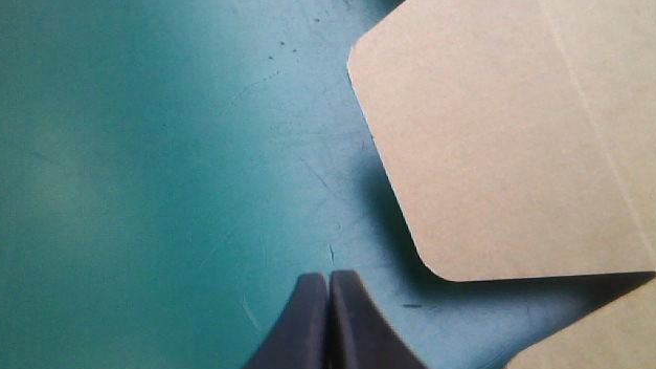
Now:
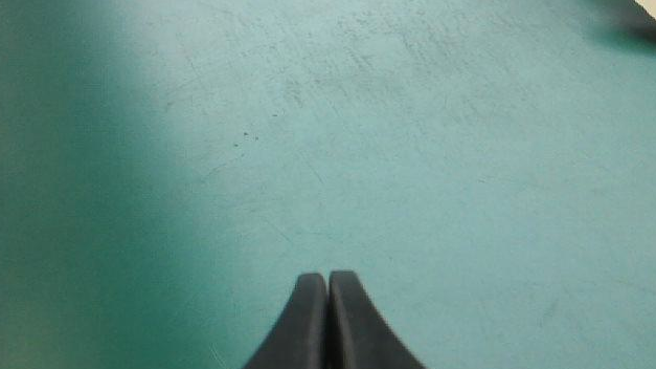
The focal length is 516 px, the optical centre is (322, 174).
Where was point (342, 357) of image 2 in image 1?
on the gripper
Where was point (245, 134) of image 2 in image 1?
[281, 44]
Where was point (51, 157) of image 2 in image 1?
[65, 57]
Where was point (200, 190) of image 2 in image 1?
[230, 114]
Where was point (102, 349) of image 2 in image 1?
[133, 291]
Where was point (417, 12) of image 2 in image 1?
out of view
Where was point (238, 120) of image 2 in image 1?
[273, 23]
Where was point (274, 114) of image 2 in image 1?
[316, 19]
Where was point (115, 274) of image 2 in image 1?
[142, 208]
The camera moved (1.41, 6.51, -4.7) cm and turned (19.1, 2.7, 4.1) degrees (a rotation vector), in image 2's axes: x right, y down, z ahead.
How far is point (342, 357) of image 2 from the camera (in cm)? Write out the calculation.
Match in image 1: it moves with the camera, so can't triangulate
Estimated depth ≈ 8.5 cm
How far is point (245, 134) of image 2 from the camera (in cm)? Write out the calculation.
Match in image 1: (281, 44)
Lens distortion: small
Without the rotation = (281, 44) rotated by (-19.1, -2.7, -4.1) degrees = (255, 223)
Disparity in y = 223 - 134 = 89 px
Pixels from centre = 223 - 174 = 49 px
Depth = (focal length * move down - pixels from centre * move ahead) / disparity = (516 * 6.51 - 49 * (-4.7)) / 89 = (3359.16 - (-230.3)) / 89 = 3589.46 / 89 = 40.3 cm
